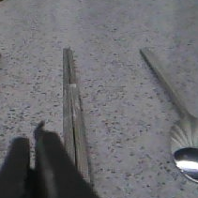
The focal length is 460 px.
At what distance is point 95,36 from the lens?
18.05 inches

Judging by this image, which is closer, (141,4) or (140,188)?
(140,188)

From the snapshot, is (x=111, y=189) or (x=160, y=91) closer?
(x=111, y=189)

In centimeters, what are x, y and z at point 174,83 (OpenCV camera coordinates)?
(5.9, -1.3, 38.0)

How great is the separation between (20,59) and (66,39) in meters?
0.06

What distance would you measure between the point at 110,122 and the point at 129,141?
2.4 centimetres

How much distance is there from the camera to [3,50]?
416 millimetres

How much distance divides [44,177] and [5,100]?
253mm

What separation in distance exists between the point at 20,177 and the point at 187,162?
20.2 centimetres

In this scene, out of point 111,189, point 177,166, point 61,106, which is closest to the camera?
point 111,189

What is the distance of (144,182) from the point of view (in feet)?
0.89

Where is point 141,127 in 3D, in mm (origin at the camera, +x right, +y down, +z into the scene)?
(27, 18, 321)

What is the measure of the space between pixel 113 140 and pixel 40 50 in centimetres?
14.8

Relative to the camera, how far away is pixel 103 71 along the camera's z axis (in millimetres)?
389

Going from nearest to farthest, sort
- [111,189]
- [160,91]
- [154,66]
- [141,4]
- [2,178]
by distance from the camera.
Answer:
[2,178] < [111,189] < [160,91] < [154,66] < [141,4]

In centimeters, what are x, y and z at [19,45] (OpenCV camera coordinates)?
(-7.4, -5.0, 42.8)

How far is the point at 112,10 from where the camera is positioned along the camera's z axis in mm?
526

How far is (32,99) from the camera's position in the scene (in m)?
0.34

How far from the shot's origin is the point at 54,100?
0.34 m

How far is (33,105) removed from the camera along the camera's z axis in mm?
335

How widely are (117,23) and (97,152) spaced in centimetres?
23.1

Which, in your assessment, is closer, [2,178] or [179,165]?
[2,178]

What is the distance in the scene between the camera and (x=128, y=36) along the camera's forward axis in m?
0.46
